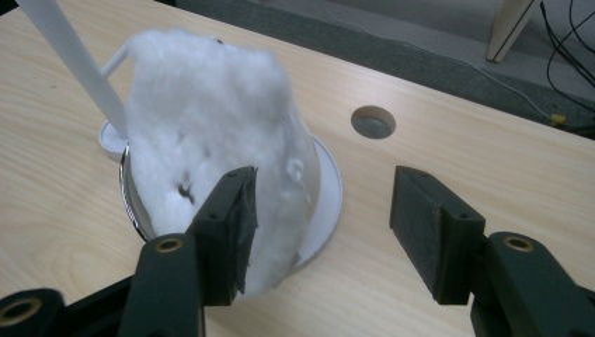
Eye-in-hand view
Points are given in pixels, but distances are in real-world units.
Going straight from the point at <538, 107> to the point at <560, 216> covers 133.7 cm.
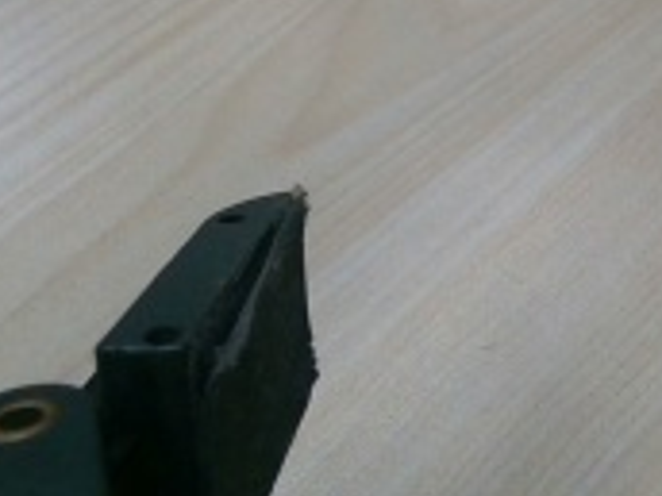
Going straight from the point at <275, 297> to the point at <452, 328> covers 9.1 cm.
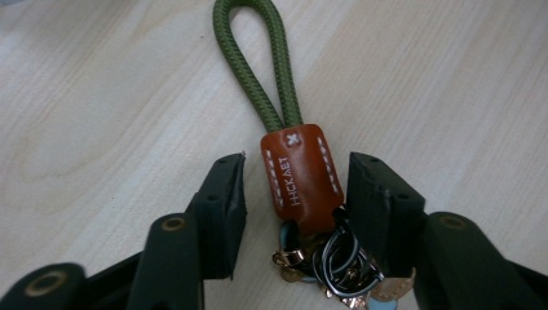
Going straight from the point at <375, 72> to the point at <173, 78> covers 8.7 cm.
